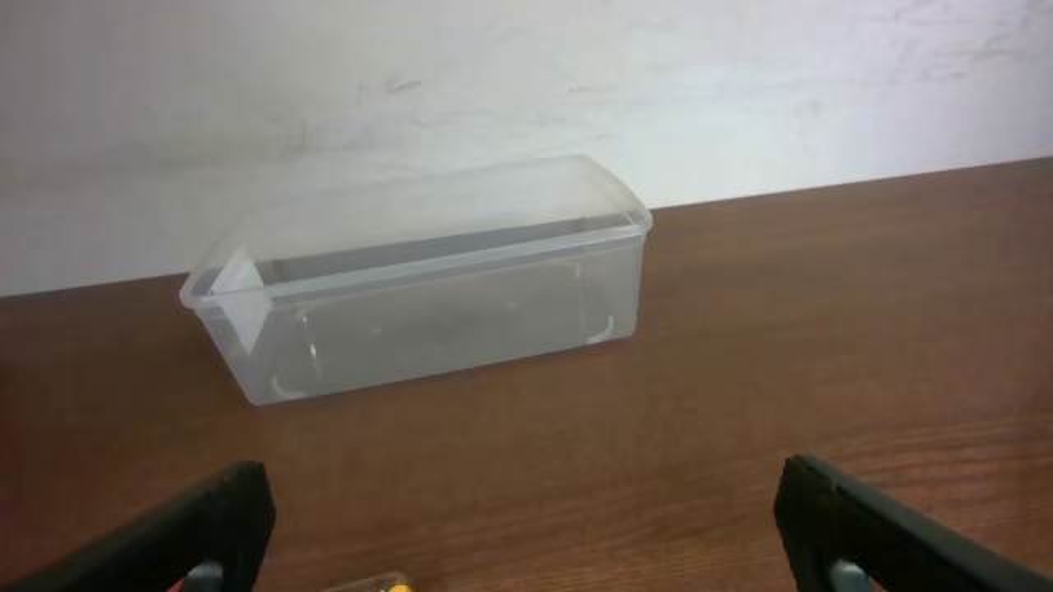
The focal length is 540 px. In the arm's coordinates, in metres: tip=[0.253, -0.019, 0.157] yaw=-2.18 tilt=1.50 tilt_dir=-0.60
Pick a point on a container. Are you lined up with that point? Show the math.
Container: pixel (415, 278)
Going straight down, the gripper lands: below the picture
Error right in the picture ≈ -0.078 m
Error up in the picture ≈ 0.234 m
Picture right, in the arm's axes = (cos(yaw), sin(yaw)) = (cos(-2.18), sin(-2.18)) = (-0.572, -0.820)
Picture up, in the arm's axes = (-sin(yaw), cos(yaw)) = (0.820, -0.572)
Move = error right × picture right + error up × picture up = -0.078 × (-0.572, -0.820) + 0.234 × (0.820, -0.572) = (0.236, -0.070) m
Target = tip + move = (0.253, -0.019) + (0.236, -0.070) = (0.489, -0.089) m
Length of the move = √(0.236² + (-0.070)²) = 0.246 m
Lined up (within 0.02 m)? 0.246 ≥ 0.02, so no
